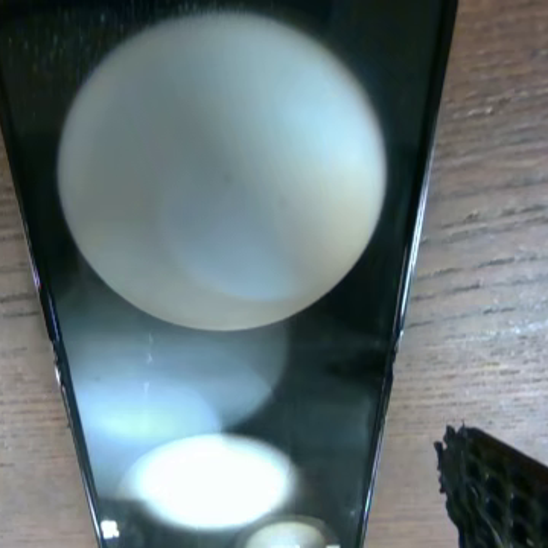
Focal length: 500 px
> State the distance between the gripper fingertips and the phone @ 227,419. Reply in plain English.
Something like 2.2 cm.
